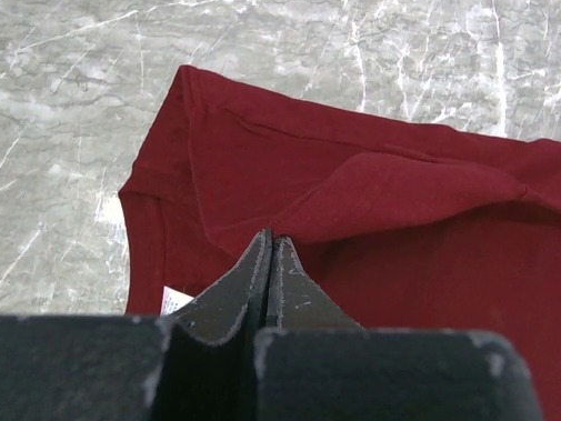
Seen from the camera, pixel (204, 248) lies at a depth of 12.2 in.
Pixel (242, 139) lies at roughly 12.5 in from the camera.
Pixel (434, 13) appears at a camera distance of 14.3 in.
From pixel (242, 139) to pixel (204, 248) it is 3.3 in.
The depth of pixel (84, 113) is 12.6 in.
Straight-line distance, pixel (534, 36) to pixel (84, 113): 15.1 in.
